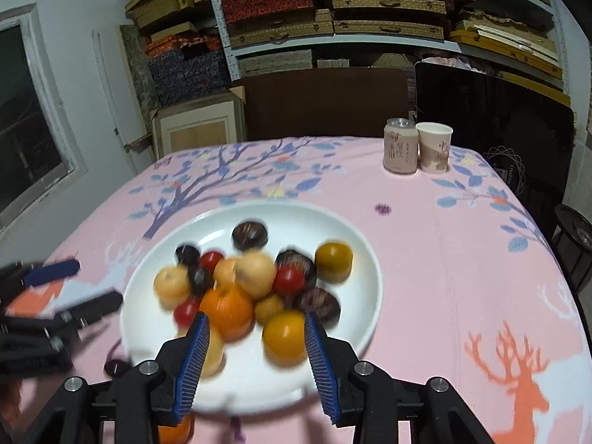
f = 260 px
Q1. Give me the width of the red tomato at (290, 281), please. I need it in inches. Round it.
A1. 1 inch.

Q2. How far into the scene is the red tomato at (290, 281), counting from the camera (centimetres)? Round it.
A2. 22 centimetres.

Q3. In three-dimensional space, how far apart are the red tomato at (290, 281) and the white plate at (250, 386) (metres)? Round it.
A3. 0.09 metres.

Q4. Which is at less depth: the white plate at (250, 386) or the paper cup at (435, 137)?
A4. The white plate.

